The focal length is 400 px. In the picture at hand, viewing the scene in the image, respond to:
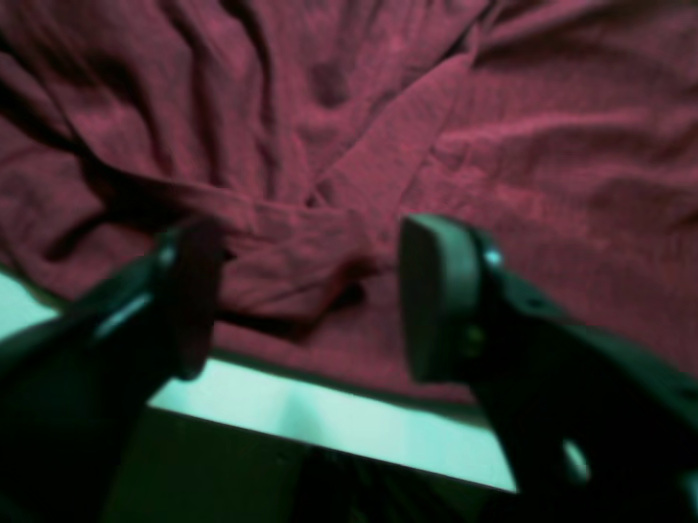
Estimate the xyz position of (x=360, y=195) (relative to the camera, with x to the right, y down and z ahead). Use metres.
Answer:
(0.005, -0.032, 0.195)

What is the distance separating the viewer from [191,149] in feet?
0.59

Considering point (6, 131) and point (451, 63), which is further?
point (451, 63)

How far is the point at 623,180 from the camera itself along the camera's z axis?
24.2cm

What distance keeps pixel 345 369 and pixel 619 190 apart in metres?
0.19

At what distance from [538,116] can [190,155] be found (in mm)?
193

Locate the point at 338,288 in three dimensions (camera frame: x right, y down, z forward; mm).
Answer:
(-5, 13, 184)

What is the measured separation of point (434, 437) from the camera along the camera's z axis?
0.19 m

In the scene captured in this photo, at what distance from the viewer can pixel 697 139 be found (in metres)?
0.26

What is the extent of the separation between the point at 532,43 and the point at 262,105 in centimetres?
16.3

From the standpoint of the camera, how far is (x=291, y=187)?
0.19m

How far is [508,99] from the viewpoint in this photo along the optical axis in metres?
0.23

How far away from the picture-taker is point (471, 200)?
21.7cm

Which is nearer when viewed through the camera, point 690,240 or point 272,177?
point 272,177

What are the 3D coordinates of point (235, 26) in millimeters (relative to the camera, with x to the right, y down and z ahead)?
(-58, -119, 196)

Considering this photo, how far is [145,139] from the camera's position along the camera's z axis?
0.18 metres

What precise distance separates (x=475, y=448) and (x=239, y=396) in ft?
0.38

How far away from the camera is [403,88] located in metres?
0.21

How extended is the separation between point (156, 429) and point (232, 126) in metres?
0.14

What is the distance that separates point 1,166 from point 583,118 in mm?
304
